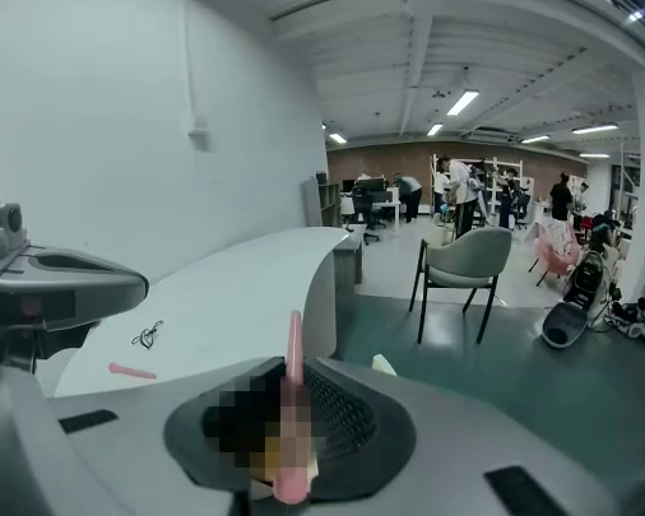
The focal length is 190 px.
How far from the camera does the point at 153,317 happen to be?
35.2 centimetres

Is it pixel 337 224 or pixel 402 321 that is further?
pixel 337 224

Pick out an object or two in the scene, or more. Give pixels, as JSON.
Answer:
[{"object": "thin pink stick", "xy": [296, 349]}]

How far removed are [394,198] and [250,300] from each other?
421.0cm

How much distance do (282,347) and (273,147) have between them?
1322 mm

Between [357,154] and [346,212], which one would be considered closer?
[346,212]

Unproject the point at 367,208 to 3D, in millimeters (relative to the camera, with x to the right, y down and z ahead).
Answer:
(881, -953, 3684)

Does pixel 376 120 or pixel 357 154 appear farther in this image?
pixel 357 154

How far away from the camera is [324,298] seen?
93.1cm

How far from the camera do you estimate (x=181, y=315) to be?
365 mm

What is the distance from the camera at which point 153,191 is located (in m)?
0.514

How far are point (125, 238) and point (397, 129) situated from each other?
6225 millimetres

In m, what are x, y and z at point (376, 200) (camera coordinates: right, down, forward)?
(1.142, -1.189, 3.953)

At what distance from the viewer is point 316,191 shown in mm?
1618

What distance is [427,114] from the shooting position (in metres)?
3.653

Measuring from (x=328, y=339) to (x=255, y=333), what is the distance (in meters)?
0.801

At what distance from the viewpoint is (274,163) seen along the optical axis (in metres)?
1.243

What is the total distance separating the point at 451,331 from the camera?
1.225 metres
